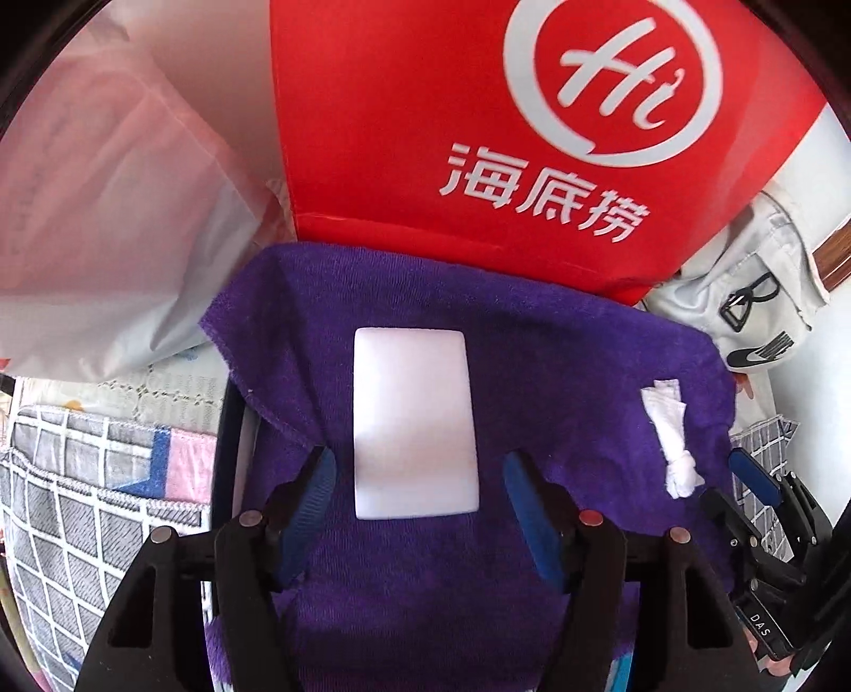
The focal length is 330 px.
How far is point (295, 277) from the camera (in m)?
0.14
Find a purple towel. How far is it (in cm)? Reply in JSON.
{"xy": [559, 362], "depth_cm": 18.3}
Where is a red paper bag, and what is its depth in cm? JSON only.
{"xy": [426, 133], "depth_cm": 9.3}
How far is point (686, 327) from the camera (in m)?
0.19
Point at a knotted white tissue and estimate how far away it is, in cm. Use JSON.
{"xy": [670, 426], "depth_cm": 18.0}
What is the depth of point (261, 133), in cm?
10.5
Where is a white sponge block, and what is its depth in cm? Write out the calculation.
Pixel: (415, 421)
Edges: (412, 328), (417, 517)
Apparent size = sqrt((417 - 412)**2 + (517 - 328)**2) = 189 px
True size ~ 7.9 cm
Depth = focal length * true size / apparent size = 330 * 7.9 / 189 = 13.8 cm
